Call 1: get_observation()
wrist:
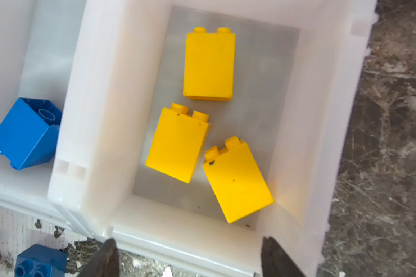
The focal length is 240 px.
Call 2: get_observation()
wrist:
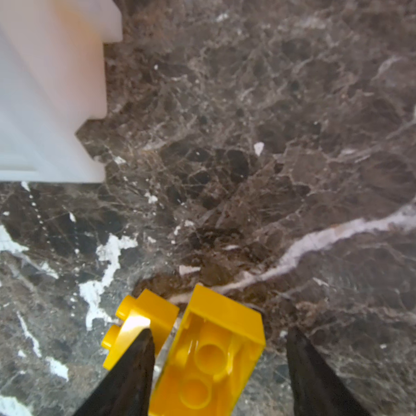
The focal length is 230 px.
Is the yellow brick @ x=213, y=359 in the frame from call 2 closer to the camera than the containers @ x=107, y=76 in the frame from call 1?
Yep.

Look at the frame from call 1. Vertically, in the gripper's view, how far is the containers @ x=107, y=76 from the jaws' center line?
Up: 0.05 m.

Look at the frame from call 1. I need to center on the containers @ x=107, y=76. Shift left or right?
Left.

